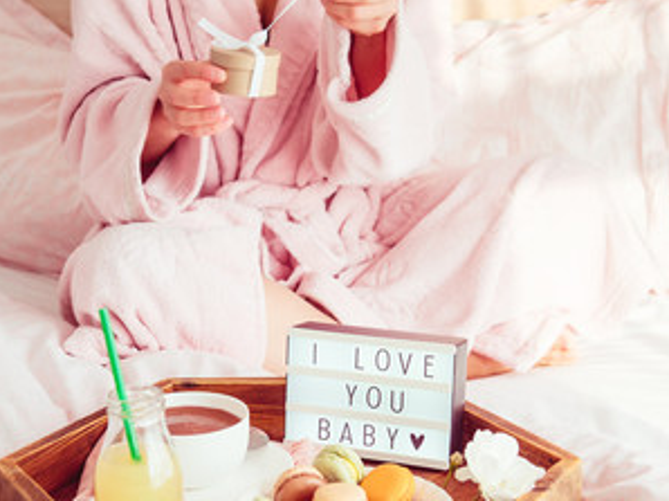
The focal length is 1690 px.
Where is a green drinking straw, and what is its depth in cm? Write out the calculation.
Location: (120, 387)
Edge pixels: (102, 308), (135, 459)
Span in the image = √((135 - 102)² + (459 - 308)²) = 155 px
Actual span ≈ 14.7 cm
Depth = focal length × actual span / span in the image = 1690 × 14.7 / 155 = 160.3 cm
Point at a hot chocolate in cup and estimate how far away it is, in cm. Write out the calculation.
Location: (207, 434)
Edge pixels: (200, 392), (216, 484)
Span in the image = √((216 - 200)² + (484 - 392)²) = 93 px
Actual span ≈ 9.6 cm
Depth = focal length × actual span / span in the image = 1690 × 9.6 / 93 = 174.5 cm
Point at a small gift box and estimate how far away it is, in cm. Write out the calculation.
Location: (245, 70)
Edge pixels: (212, 61), (275, 75)
Span in the image = √((275 - 212)² + (75 - 61)²) = 65 px
Actual span ≈ 7.9 cm
Depth = focal length × actual span / span in the image = 1690 × 7.9 / 65 = 205.4 cm
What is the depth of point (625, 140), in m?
2.82
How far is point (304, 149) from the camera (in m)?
2.60
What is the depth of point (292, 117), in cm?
260.2
